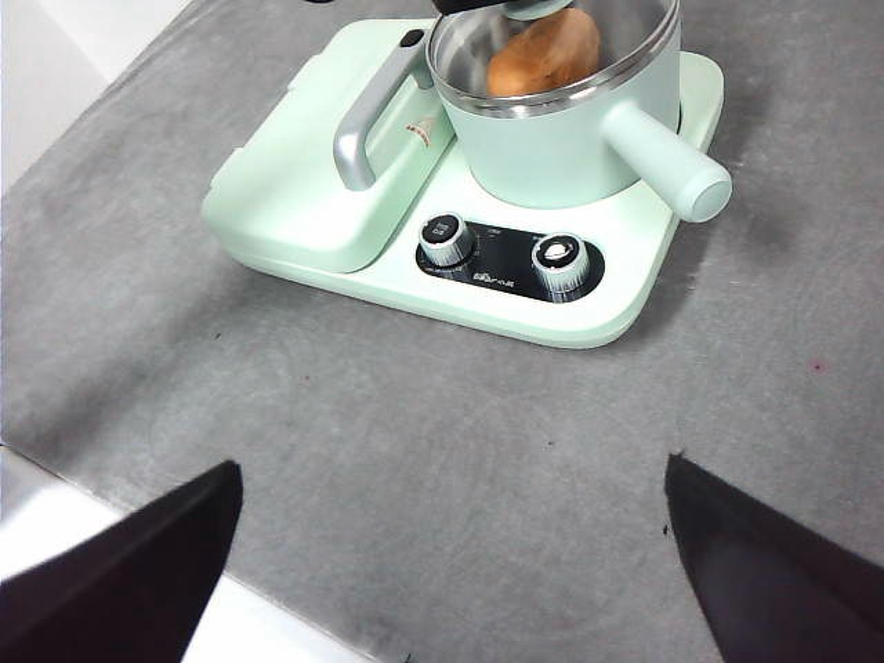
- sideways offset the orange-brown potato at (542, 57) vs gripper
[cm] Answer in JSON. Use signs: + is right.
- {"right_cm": 5.5}
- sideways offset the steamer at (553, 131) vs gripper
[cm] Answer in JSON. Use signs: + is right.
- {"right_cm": 5.8}
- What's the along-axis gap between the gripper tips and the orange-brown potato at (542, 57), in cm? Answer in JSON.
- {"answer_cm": 31.6}
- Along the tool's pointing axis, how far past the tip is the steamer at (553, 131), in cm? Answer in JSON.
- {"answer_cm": 28.0}
